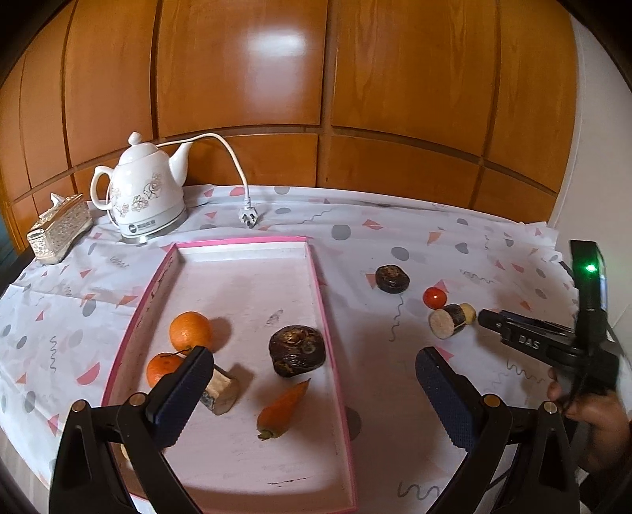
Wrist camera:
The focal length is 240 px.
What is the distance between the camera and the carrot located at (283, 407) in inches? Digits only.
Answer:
6.1
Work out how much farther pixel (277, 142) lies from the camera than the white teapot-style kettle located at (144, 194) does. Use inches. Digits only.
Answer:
4.7
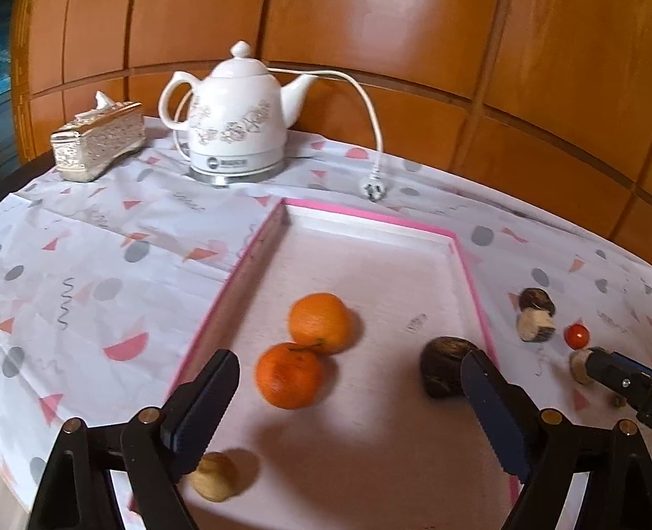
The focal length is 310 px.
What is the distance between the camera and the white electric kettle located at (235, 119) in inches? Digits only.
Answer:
13.4
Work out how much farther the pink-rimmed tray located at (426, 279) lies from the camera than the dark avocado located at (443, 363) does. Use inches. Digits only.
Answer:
4.0
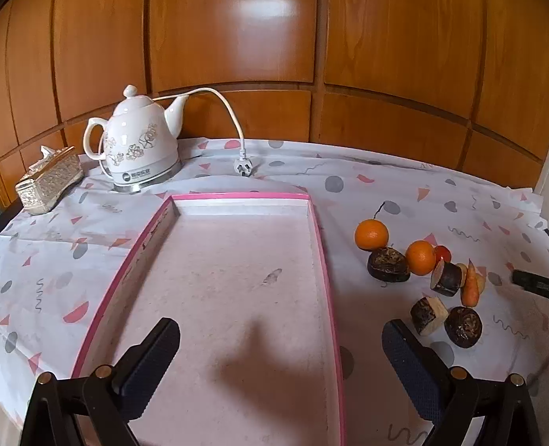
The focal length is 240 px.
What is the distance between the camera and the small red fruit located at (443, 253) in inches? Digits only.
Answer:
9.4
